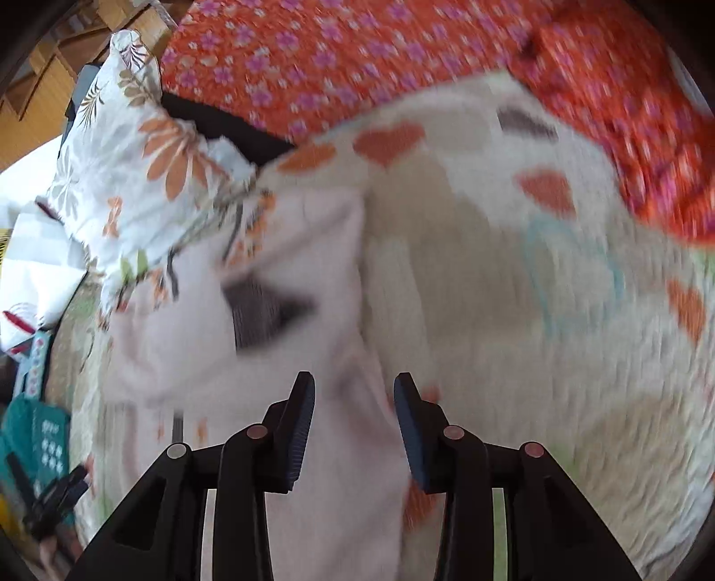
distance camera the spot at pixel [475, 120]
Use inches. Roughly is fine.
~10 inches

distance camera the spot at pixel [170, 149]
Use inches. Roughly is fine.
~11 inches

distance camera the spot at pixel [413, 370]
Use inches. Roughly is fine.
~7 inches

distance camera the spot at pixel [174, 109]
Use inches. Roughly is fine.
~11 inches

